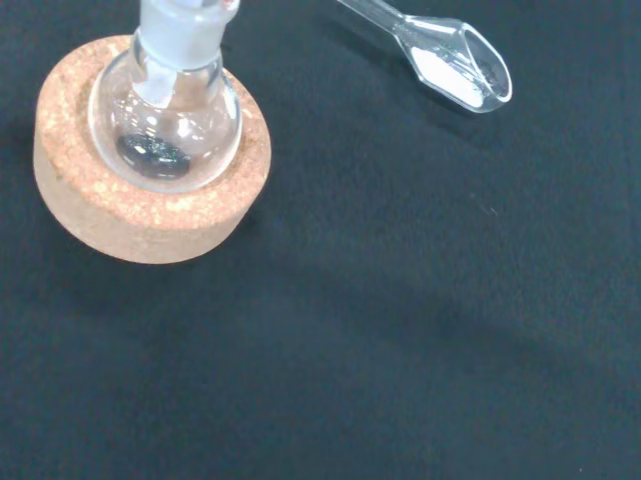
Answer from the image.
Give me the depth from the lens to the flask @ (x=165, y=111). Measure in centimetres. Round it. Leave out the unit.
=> 19
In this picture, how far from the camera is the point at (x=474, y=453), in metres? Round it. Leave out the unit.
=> 0.25
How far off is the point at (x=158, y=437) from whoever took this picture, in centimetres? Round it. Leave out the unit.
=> 20
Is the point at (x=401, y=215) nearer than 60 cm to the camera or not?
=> yes
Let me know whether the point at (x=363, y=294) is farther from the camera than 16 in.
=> no
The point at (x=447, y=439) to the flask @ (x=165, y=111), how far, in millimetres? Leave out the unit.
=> 162
